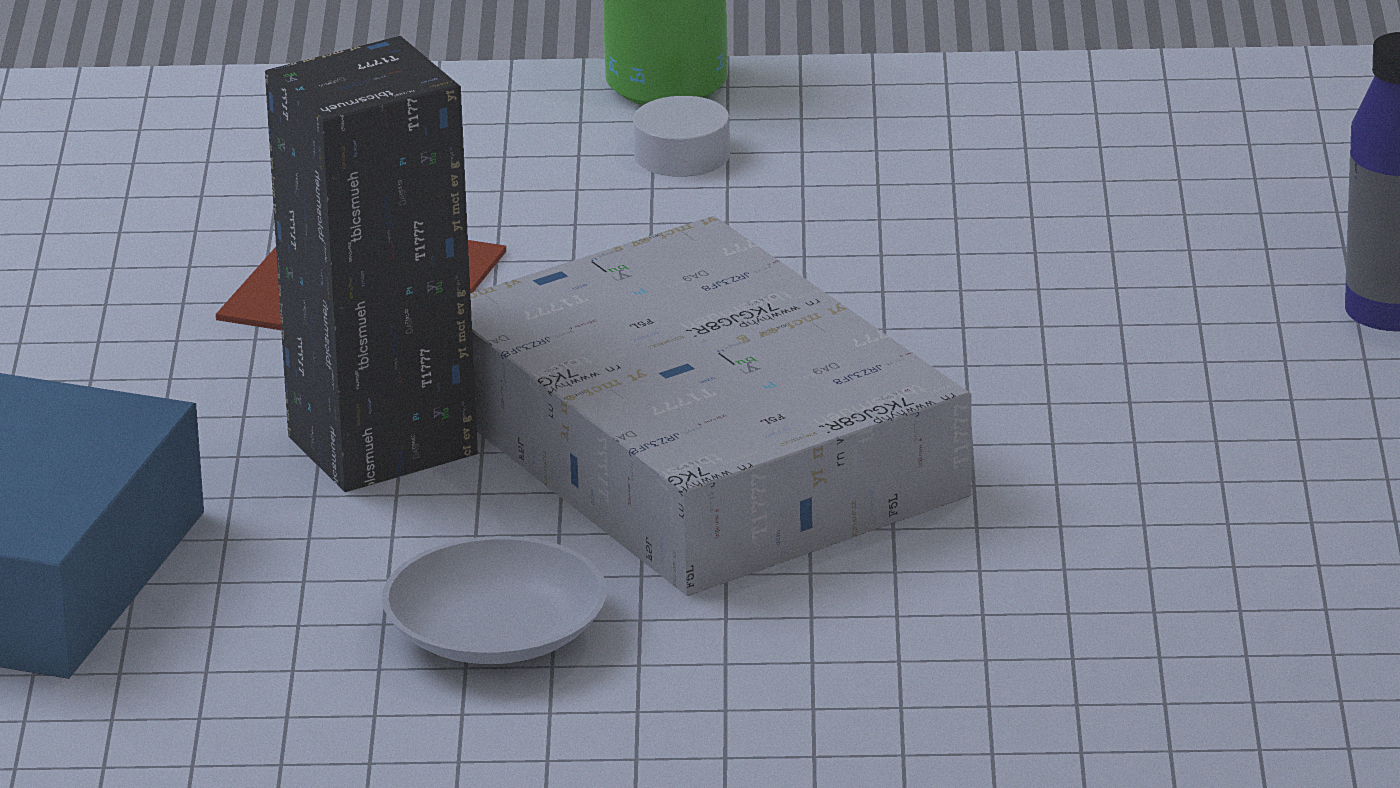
Depth-wise, the spot at 1000,42 or the cylinder at 681,136: which comes first?
A) the spot at 1000,42 B) the cylinder at 681,136
Answer:
B
depth from camera for the box at 372,261
A) 267 centimeters B) 143 centimeters C) 932 centimeters D) 499 centimeters
Answer:
A
If I drew a straight line from the cylinder at 681,136 to the box at 372,261, how long would it be?
A) 34 centimeters B) 50 centimeters C) 74 centimeters D) 23 centimeters
Answer:
A
